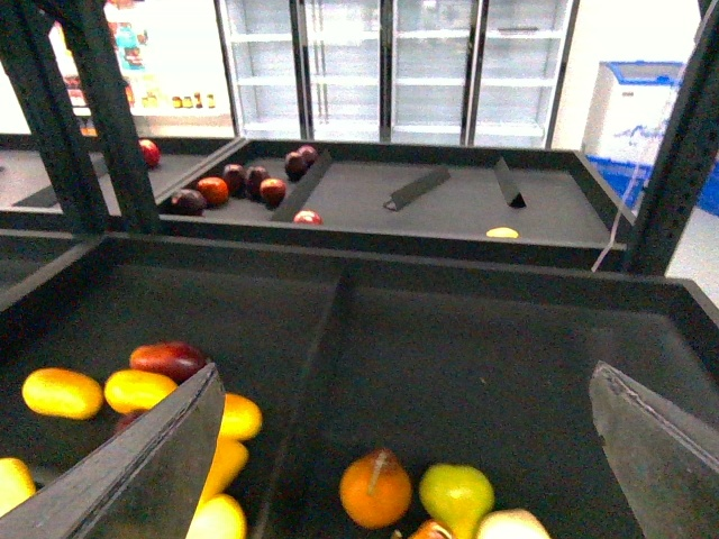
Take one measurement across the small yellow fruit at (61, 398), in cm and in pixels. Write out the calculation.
True size ≈ 6.4 cm
Endpoints: (59, 416), (66, 370)
Size in pixels = √((66 − 59)² + (416 − 370)²) = 47 px
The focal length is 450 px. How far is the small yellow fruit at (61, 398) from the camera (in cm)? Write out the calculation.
Distance from the camera = focal length × true size / size in pixels = 450 × 6.4 / 47 = 61.3 cm
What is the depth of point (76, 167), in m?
0.91
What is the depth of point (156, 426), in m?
0.08
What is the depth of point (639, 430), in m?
0.08
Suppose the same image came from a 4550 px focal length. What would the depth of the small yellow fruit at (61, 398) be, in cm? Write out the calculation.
Distance from the camera = focal length × true size / size in pixels = 4550 × 6.4 / 47 = 619.6 cm
